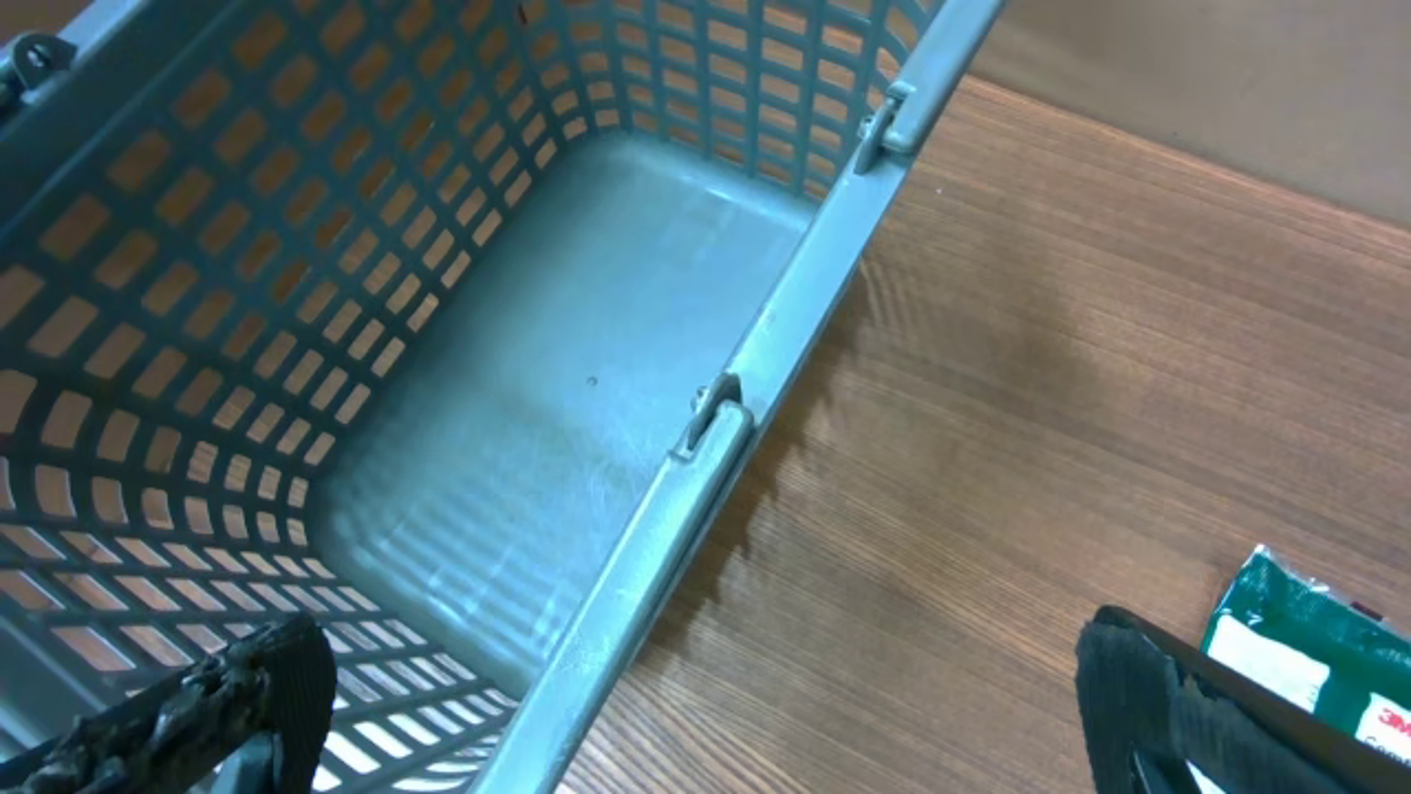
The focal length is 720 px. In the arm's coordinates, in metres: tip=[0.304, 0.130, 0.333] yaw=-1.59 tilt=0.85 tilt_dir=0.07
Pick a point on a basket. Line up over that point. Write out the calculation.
Basket: at (433, 243)
Going straight down, the gripper lands at: (766, 682)
Gap right in the image ≈ -0.201 m
Gap up in the image ≈ 0.255 m
Image right, in the arm's axes = (cos(yaw), sin(yaw)) = (cos(-1.59), sin(-1.59)) = (-0.019, -1.000)
Image up, in the arm's axes = (-sin(yaw), cos(yaw)) = (1.000, -0.019)
Move = gap right × image right + gap up × image up = -0.201 × (-0.019, -1.000) + 0.255 × (1.000, -0.019) = (0.259, 0.196) m
Target = tip + move = (0.304, 0.130) + (0.259, 0.196) = (0.563, 0.326) m
Distance to move = √(0.259² + 0.196²) = 0.325 m
Already lined up (within 0.02 m)? 0.325 ≥ 0.02, so no
